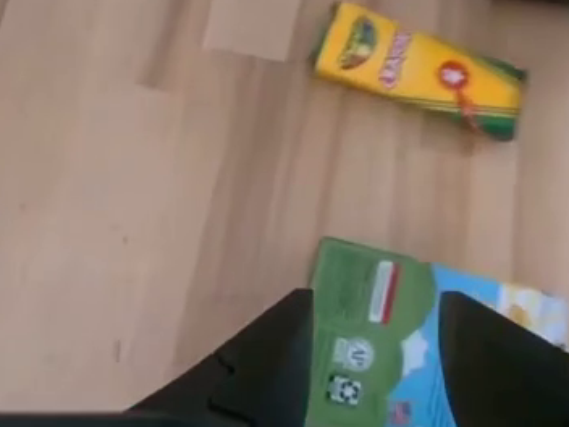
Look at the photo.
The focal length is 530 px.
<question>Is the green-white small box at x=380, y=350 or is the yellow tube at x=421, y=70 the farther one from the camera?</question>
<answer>The yellow tube.</answer>
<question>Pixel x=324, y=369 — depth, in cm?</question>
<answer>19.6 centimeters.</answer>
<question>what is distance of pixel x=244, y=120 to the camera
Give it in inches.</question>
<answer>9.8 inches.</answer>
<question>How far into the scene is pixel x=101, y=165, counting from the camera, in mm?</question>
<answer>243 millimeters.</answer>
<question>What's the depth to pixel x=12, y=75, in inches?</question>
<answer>10.0 inches.</answer>
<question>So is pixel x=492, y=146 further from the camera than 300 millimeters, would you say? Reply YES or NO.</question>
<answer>NO.</answer>
